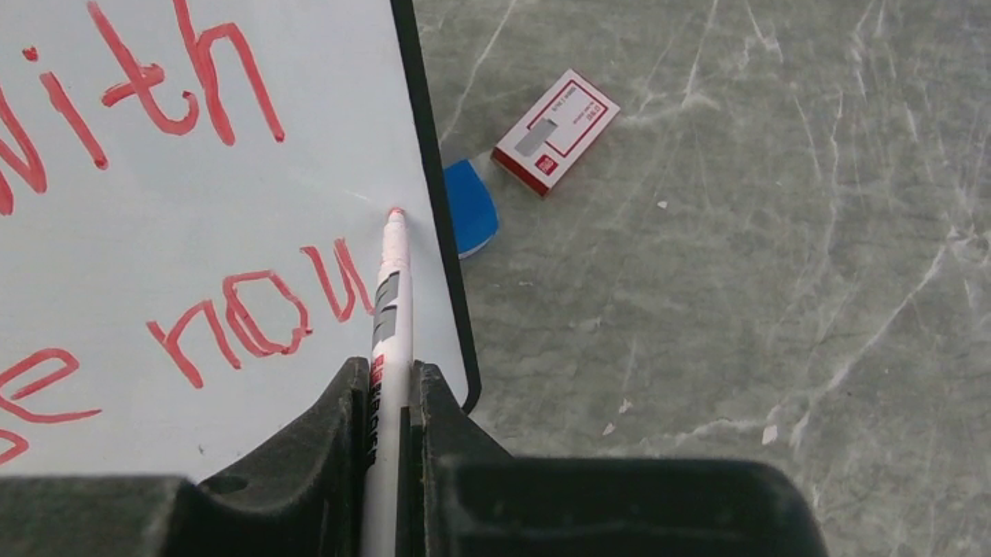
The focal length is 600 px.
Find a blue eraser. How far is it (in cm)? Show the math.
Location: (471, 206)
Opposite edges: (462, 159), (480, 247)
Size in pixels = sqrt((480 - 462)^2 + (247 - 159)^2) = 90 px
Physical size ≈ 4.5 cm
Depth = focal length * physical size / size in pixels = 600 * 4.5 / 90 = 30.0 cm
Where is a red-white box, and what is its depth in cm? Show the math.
Location: (544, 144)
Opposite edges: (531, 110), (581, 154)
Size in pixels = sqrt((581 - 531)^2 + (154 - 110)^2) = 67 px
Physical size ≈ 3.7 cm
Depth = focal length * physical size / size in pixels = 600 * 3.7 / 67 = 33.1 cm
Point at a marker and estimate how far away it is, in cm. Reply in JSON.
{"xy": [386, 556], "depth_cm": 9.8}
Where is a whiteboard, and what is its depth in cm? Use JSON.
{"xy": [128, 147], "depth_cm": 14.9}
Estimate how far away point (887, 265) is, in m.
0.337
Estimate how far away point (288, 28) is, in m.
0.146
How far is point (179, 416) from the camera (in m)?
0.205
